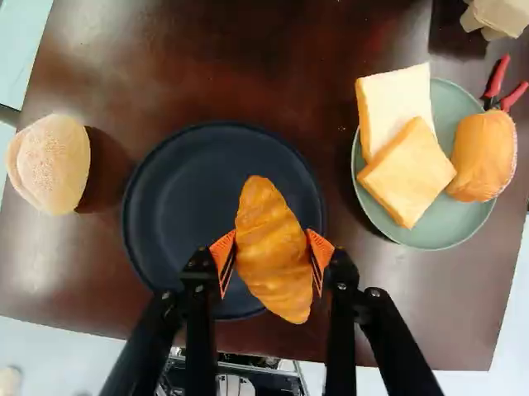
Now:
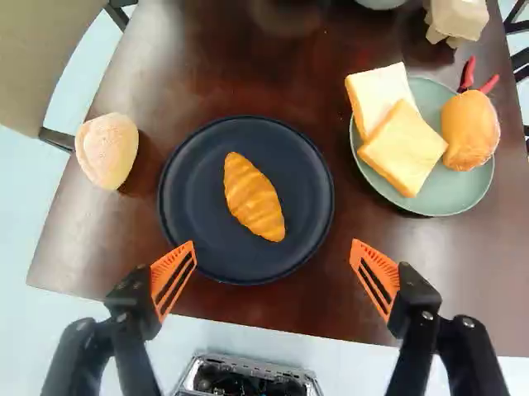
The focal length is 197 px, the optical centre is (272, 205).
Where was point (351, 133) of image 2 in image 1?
[354, 150]
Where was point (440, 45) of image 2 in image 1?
[473, 33]
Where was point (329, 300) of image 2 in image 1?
[307, 328]
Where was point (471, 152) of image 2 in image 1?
[480, 188]
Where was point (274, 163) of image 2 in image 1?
hidden
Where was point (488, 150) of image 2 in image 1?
[498, 188]
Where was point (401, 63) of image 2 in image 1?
[426, 65]
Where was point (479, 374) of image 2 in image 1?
on the gripper
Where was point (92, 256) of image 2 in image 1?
[54, 284]
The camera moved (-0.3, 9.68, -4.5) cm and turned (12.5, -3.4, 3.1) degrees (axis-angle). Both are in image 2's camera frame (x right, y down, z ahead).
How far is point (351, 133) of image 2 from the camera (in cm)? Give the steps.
Match in image 1: (354, 150)
Lens distortion: small
With the camera's turn undone = (354, 150) rotated by (-12.5, 3.4, -3.1) degrees = (363, 189)
Shift in y = 189 - 133 = 56 px
Pixels from centre = 189 - 205 = -16 px
Depth = (focal length · move down - pixels from centre · move ahead) / shift = (197 · 9.68 - (-16) · (-4.5)) / 56 = (1906.96 - 72) / 56 = 1834.96 / 56 = 32.8 cm
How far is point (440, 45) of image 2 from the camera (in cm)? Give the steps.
Match in image 1: (473, 33)
Lens distortion: too large to triangulate
Depth by eye ≈ 39.5 cm
